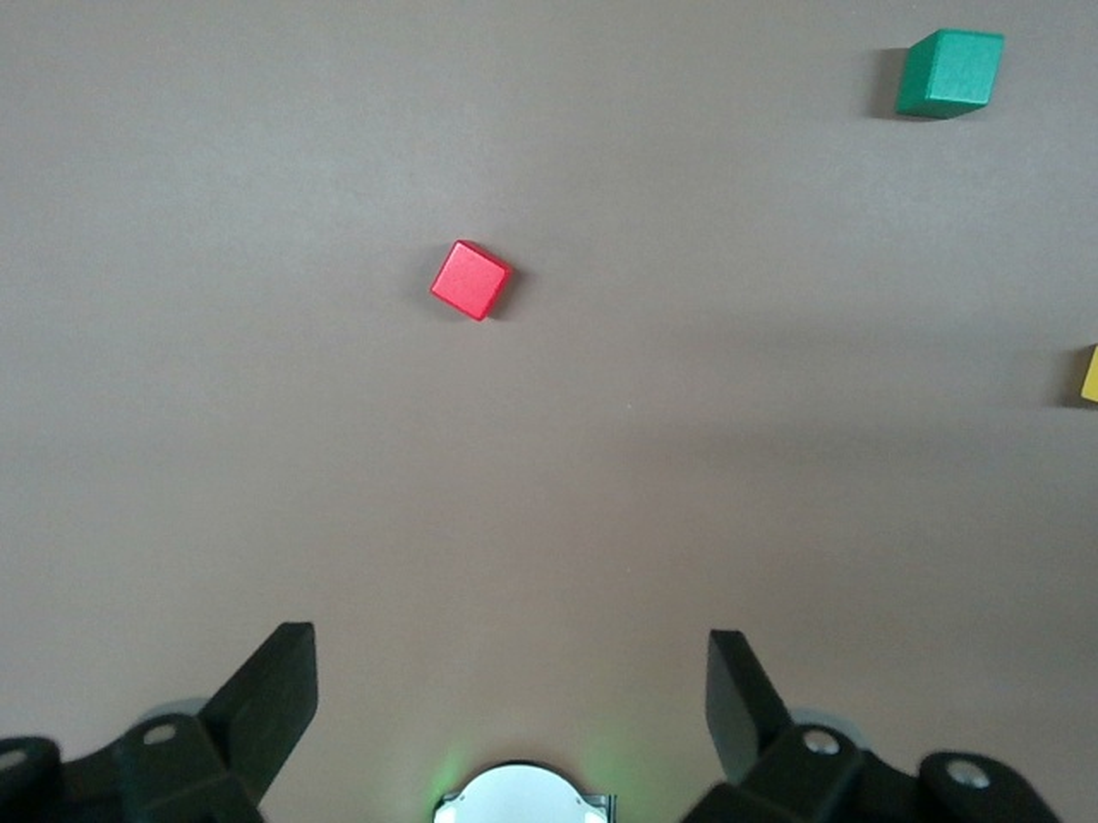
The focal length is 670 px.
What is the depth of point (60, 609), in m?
0.682
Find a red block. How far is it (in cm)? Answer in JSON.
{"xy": [470, 282], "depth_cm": 54.1}
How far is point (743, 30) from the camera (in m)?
0.534
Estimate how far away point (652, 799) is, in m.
0.721
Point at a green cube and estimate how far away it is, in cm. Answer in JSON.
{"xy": [951, 67], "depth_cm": 49.5}
